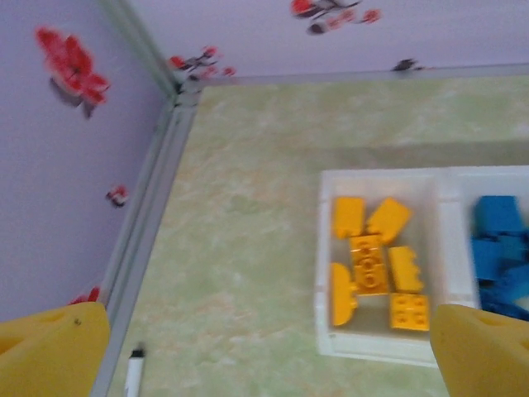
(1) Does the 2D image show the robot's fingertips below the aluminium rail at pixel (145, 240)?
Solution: Yes.
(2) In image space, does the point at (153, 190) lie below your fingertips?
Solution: No.
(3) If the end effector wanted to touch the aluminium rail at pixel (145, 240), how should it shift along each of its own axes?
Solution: Left by 181 millimetres, down by 210 millimetres and forward by 309 millimetres.
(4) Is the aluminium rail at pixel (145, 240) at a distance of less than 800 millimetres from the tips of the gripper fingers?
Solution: Yes.
